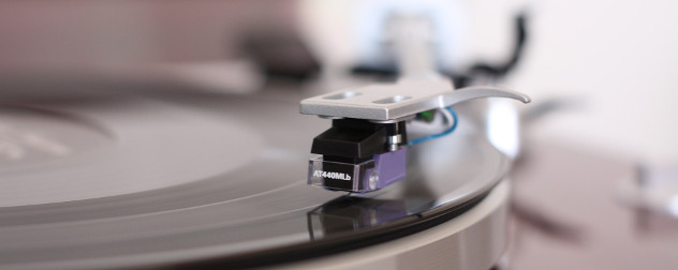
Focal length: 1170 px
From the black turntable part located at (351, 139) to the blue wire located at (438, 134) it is 37 millimeters.
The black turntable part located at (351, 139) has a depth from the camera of 221 millimeters.
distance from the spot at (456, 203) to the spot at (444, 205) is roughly 5 millimeters
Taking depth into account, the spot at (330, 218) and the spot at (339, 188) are 9 millimeters apart.
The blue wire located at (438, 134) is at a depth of 254 millimeters.
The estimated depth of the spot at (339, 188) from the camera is 224 millimeters.
